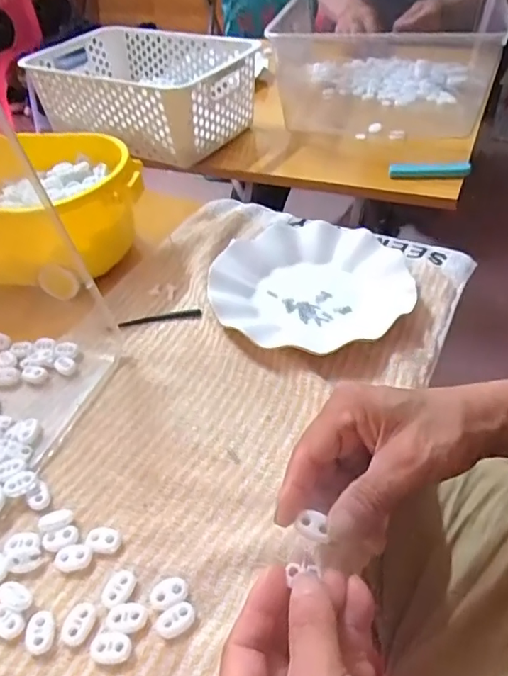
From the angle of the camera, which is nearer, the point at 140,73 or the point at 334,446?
the point at 334,446

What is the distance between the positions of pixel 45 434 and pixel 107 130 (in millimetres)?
519

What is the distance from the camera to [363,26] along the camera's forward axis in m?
1.008

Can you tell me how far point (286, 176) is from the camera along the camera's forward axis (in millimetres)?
712

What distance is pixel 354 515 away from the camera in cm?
29.4

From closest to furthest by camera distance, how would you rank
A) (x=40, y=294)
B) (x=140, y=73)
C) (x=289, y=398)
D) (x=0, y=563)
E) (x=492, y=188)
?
1. (x=0, y=563)
2. (x=289, y=398)
3. (x=40, y=294)
4. (x=140, y=73)
5. (x=492, y=188)

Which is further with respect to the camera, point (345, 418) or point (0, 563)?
point (0, 563)

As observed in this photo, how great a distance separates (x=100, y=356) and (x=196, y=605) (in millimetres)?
230

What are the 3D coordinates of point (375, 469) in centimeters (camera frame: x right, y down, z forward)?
(6.8, 7.3, 30.0)

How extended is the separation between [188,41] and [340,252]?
0.488 metres

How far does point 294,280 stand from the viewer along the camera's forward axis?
1.729 ft

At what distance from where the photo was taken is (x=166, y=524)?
35.6 cm

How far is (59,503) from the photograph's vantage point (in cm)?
37.1

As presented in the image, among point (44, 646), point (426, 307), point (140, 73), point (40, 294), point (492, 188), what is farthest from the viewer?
point (492, 188)

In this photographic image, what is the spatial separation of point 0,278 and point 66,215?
12.2 centimetres

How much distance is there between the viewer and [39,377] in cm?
45.1

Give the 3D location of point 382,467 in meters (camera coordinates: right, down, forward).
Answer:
(0.071, 0.071, 0.298)

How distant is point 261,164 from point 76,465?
50.9cm

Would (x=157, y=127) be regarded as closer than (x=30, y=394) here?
No

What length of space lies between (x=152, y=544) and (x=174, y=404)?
11.6 centimetres

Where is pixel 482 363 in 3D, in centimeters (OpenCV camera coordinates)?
(57.8, 6.4, 136.9)

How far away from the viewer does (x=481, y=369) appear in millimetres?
1367

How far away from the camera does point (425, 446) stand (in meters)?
0.291
